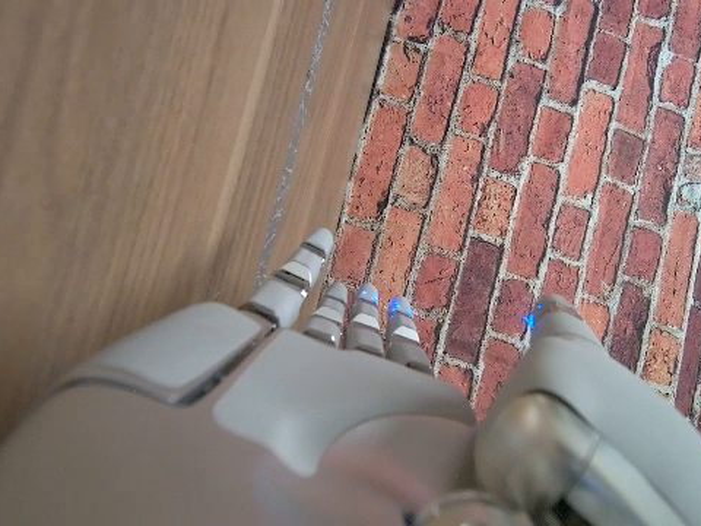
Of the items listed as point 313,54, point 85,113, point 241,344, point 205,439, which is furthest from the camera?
point 313,54

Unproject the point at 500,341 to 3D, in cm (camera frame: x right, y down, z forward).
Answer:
(24.4, 11.7, 49.3)

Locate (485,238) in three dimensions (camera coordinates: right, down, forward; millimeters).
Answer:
(224, -37, 508)

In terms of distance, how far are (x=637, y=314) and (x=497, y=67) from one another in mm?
454

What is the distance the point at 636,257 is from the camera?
0.486 m

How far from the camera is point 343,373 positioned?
0.072 meters

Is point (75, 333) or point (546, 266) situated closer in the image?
point (75, 333)

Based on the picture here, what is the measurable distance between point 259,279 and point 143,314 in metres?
0.123

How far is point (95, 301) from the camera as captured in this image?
0.451 feet

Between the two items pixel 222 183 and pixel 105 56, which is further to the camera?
pixel 222 183

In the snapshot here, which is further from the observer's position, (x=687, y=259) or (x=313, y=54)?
(x=687, y=259)

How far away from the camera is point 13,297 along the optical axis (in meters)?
0.111

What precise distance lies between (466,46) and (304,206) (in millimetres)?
420

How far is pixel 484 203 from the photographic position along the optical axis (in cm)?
51.3

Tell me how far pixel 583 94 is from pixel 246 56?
0.583 m

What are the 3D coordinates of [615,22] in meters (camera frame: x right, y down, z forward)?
(0.468, -0.393, 0.522)

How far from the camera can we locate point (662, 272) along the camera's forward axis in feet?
1.581

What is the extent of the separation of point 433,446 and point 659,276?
2.182 ft

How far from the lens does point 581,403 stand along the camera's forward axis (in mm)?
46

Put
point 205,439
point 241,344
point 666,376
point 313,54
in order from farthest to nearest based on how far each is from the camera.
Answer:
1. point 666,376
2. point 313,54
3. point 241,344
4. point 205,439

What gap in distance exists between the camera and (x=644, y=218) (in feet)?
1.609

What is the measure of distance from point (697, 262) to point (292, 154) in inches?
26.93

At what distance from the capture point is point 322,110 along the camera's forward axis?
0.339 metres
